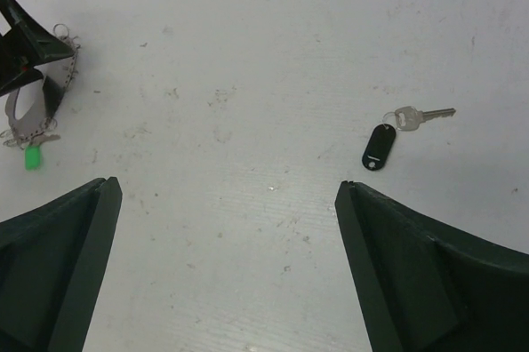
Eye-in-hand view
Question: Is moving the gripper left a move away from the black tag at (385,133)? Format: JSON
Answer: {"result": true}

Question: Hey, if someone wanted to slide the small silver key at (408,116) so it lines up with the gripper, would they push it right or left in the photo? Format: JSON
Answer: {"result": "left"}

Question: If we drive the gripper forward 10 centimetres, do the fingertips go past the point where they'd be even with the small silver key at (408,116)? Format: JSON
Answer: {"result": false}

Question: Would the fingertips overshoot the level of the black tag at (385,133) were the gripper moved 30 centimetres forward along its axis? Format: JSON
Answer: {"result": true}

